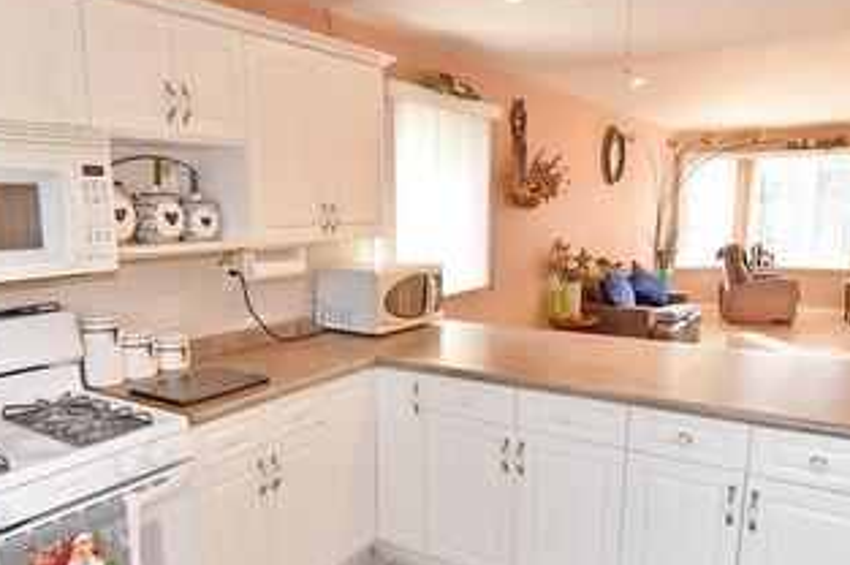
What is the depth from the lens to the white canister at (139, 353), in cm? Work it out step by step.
Edges: (137, 331), (141, 380)
Actual size across the line of sight ~ 17.1 cm
Apparent size = sqrt((141 - 137)**2 + (380 - 331)**2) = 49 px
Focal length ~ 660 px
Depth = focal length * actual size / apparent size = 660 * 17.1 / 49 = 230.3 cm
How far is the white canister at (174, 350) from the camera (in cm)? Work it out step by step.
Edges: (172, 332), (172, 372)
Actual size across the line of sight ~ 14.8 cm
Apparent size = 372 - 332 = 40 px
Depth = focal length * actual size / apparent size = 660 * 14.8 / 40 = 244.2 cm
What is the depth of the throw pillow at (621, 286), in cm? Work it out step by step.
Edges: (618, 265), (618, 306)
Actual size across the line of sight ~ 34.8 cm
Apparent size = 306 - 265 = 41 px
Depth = focal length * actual size / apparent size = 660 * 34.8 / 41 = 560.2 cm
